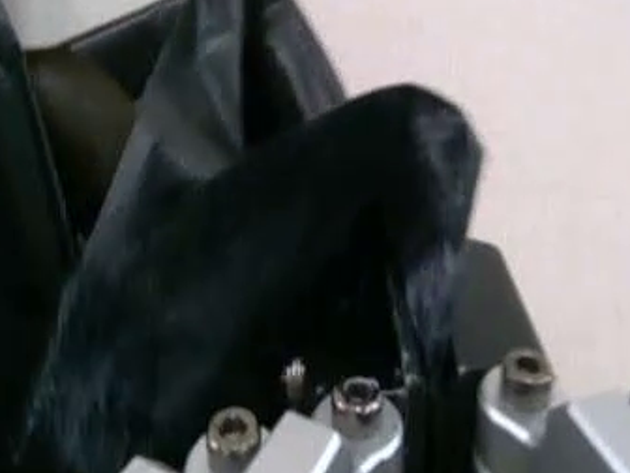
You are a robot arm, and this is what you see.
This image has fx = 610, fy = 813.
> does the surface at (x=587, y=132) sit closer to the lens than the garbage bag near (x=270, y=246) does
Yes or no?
No.
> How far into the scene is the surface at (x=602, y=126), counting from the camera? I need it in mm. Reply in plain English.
Relative to the camera, the surface at (x=602, y=126) sits at a depth of 225 mm.
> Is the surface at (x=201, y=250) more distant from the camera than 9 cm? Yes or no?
Yes.
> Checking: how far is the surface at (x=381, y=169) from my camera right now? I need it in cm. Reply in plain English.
Measured from the camera, the surface at (x=381, y=169) is 10.4 cm away.
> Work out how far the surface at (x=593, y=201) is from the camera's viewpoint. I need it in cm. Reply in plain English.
In this image, the depth of the surface at (x=593, y=201) is roughly 23.2 cm.
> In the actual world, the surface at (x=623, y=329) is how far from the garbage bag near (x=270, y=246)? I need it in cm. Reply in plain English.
The segment joining the surface at (x=623, y=329) and the garbage bag near (x=270, y=246) has a length of 19.2 cm.
